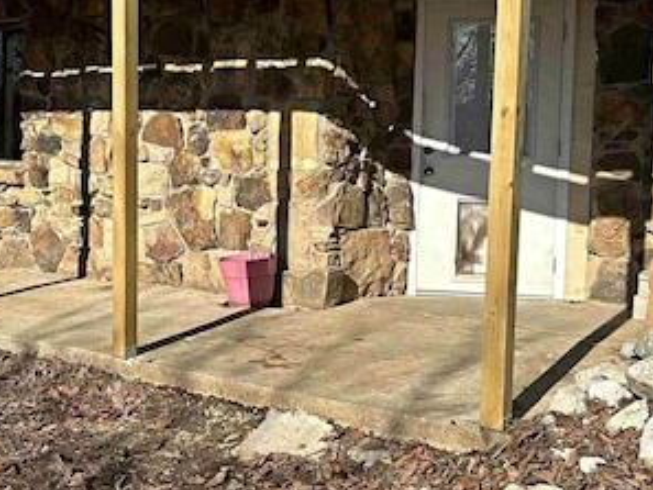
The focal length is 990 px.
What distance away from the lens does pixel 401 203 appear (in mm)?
6900

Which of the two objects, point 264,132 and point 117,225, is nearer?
point 117,225

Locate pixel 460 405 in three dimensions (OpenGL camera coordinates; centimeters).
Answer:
(56, -69, -435)

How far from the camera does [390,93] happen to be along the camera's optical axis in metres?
6.79

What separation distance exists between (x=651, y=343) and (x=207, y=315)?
272cm

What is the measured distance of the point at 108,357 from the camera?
5.21m

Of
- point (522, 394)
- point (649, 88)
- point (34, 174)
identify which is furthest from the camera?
point (34, 174)

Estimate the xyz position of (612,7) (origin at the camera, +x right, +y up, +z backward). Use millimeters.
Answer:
(1783, 1500, -6466)

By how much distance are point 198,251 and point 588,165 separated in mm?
2687

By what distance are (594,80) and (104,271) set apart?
3.80 meters

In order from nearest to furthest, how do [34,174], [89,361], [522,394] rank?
[522,394], [89,361], [34,174]

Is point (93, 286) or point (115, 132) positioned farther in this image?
point (93, 286)

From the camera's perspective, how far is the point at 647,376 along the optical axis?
4183 mm

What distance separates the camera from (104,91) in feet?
24.8

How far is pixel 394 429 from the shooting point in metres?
4.20

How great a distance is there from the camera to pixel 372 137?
675cm

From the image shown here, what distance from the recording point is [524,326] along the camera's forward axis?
591 centimetres

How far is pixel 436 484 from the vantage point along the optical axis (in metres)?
3.83

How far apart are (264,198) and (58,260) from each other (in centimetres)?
213

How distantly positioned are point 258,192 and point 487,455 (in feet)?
10.5

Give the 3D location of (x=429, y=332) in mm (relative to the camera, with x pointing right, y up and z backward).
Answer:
(579, -500, -5779)

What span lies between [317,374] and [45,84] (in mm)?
4245
